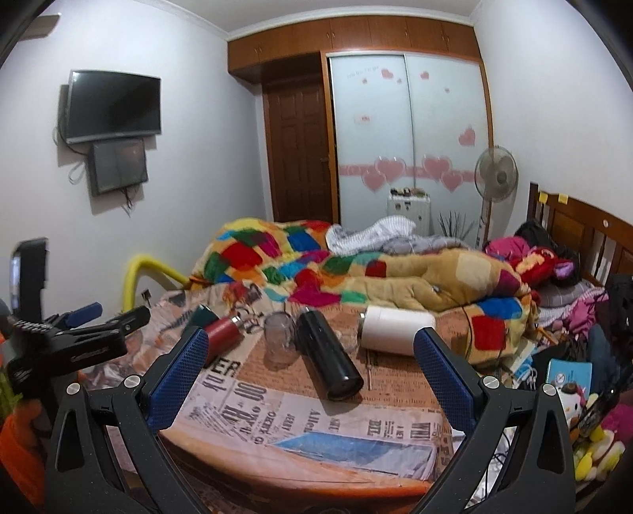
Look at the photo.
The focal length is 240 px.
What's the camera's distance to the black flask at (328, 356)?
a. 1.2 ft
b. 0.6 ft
a.

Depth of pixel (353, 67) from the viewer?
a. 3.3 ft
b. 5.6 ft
b.

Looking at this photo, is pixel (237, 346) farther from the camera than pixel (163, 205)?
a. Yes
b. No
b.

